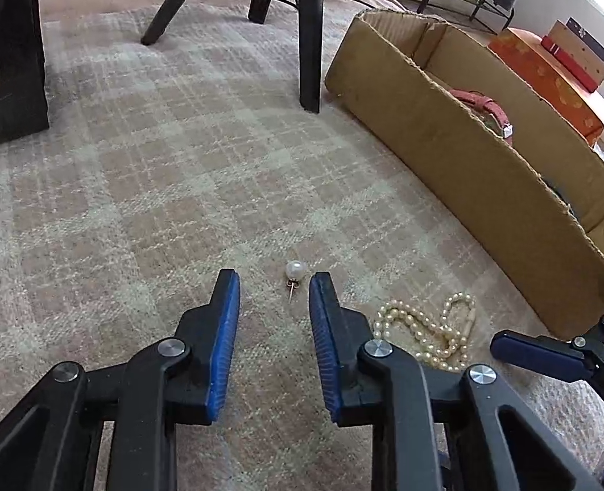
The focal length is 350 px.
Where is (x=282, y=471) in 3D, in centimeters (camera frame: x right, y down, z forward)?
(-0.5, 8.2, 10.6)

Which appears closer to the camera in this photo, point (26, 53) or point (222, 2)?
point (26, 53)

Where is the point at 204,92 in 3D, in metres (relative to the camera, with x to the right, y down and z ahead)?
(-0.059, -0.092, 0.193)

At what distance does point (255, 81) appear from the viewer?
0.710 feet

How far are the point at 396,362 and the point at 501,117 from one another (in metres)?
0.176

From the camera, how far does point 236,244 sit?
5.82 inches

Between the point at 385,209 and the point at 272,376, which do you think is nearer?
the point at 272,376

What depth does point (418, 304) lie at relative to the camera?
0.164 meters

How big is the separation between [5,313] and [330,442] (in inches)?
5.11

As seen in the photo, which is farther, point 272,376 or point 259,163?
point 259,163

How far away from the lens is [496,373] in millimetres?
73

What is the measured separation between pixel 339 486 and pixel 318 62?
0.236 metres

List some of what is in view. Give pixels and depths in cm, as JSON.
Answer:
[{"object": "orange box", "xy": [549, 77], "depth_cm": 117.7}, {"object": "cardboard box", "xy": [468, 151], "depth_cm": 17.1}, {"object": "pink plaid blanket", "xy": [99, 231], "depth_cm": 12.7}]

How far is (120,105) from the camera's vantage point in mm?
165

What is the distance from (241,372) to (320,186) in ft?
0.340

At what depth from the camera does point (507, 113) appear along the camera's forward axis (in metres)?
0.282

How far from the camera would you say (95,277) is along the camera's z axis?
11.7cm

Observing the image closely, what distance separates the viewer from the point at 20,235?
111mm
